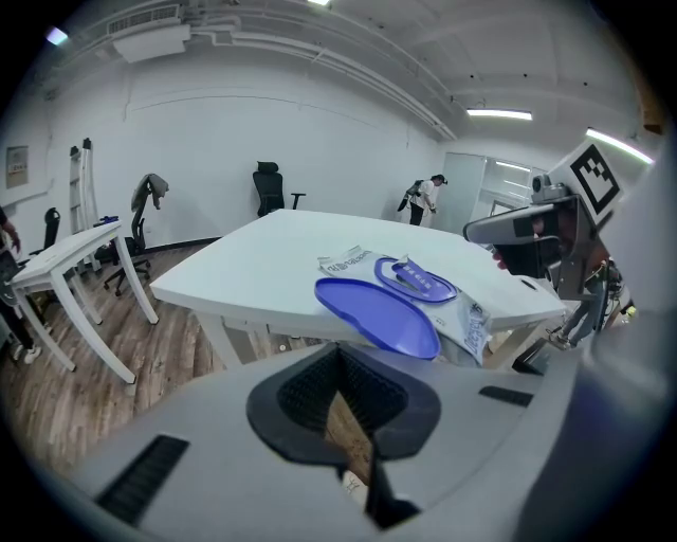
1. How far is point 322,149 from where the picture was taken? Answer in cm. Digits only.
225.3
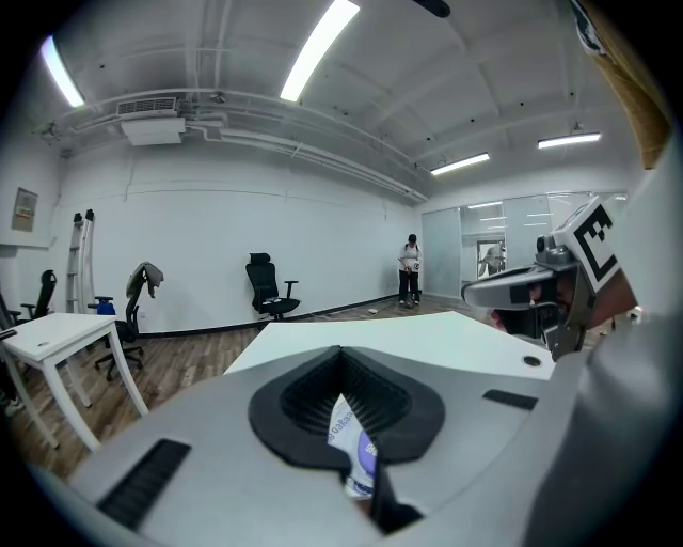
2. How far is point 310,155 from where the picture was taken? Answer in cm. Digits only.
227.3
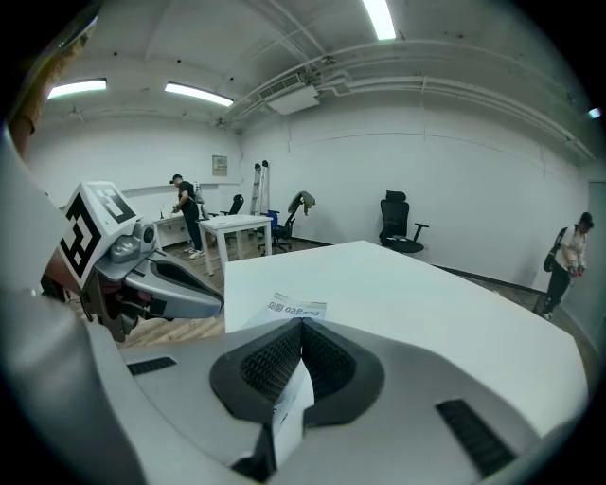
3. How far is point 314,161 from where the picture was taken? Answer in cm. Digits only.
257.5
